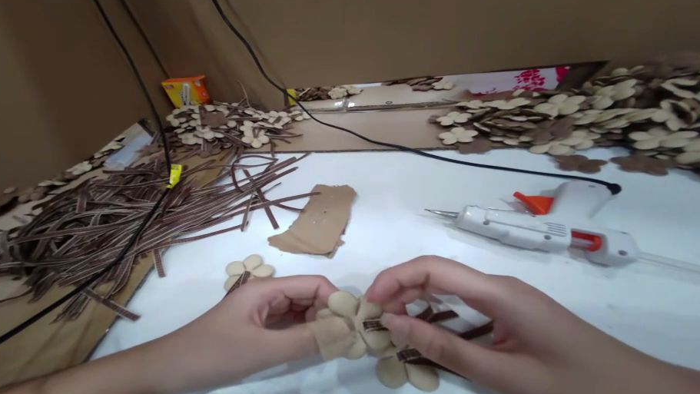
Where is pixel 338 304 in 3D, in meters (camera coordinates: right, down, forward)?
(-0.007, 0.083, 0.139)

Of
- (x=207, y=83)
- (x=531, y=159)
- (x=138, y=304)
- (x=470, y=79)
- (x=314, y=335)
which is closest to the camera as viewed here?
(x=314, y=335)

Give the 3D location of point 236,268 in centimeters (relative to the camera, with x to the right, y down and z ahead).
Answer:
(-10.7, 9.0, 20.9)

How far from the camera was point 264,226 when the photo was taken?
0.255 meters

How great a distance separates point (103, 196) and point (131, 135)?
0.899 ft

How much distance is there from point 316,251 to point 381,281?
0.354 feet

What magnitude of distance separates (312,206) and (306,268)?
0.094m

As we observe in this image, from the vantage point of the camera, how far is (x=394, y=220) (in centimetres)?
26.4

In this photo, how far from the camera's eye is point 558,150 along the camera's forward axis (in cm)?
36.2

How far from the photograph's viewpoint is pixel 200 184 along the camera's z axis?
30.6 cm

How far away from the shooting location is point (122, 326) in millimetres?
163

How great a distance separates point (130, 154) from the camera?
370mm

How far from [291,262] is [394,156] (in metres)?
0.242

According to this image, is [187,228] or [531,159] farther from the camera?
[531,159]

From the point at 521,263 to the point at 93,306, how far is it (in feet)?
1.212

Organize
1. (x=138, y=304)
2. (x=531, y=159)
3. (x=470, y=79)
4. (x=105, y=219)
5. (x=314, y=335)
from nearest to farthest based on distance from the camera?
(x=314, y=335) → (x=138, y=304) → (x=105, y=219) → (x=531, y=159) → (x=470, y=79)

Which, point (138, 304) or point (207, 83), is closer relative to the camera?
point (138, 304)

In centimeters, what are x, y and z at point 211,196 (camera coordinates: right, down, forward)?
(-18.3, -0.2, 29.2)

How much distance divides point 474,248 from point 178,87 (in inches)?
22.20

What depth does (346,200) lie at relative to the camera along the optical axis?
11.19 inches

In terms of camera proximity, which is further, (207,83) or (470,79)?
(470,79)

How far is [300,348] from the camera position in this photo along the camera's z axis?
0.115 meters

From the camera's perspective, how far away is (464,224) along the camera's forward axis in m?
0.246
